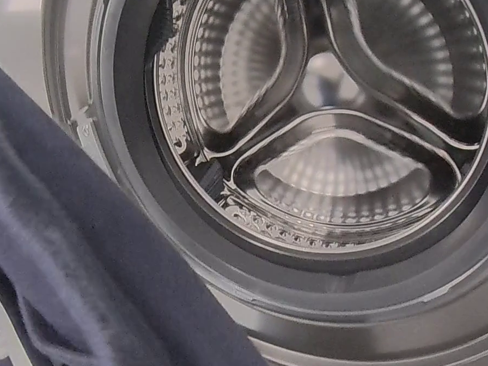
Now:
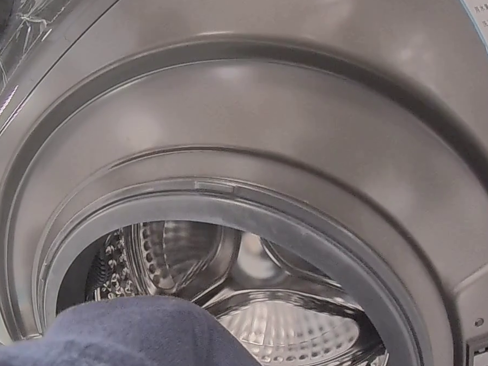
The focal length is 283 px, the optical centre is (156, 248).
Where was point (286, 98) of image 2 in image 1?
out of view
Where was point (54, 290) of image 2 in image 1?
[114, 12]
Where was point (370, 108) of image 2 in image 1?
out of view
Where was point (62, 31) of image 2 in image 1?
out of view
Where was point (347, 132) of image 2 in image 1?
out of view
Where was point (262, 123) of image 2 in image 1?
out of view
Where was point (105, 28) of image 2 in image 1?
out of view
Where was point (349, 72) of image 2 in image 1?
out of view
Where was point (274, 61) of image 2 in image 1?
out of view
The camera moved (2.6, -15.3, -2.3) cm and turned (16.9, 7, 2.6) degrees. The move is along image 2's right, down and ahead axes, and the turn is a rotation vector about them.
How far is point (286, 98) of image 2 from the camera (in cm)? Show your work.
In image 1: out of view, so can't triangulate
Depth by eye ≈ 11.1 cm
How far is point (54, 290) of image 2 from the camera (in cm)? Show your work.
In image 1: (114, 12)
Lens distortion: too large to triangulate
Depth by eye ≈ 23.3 cm
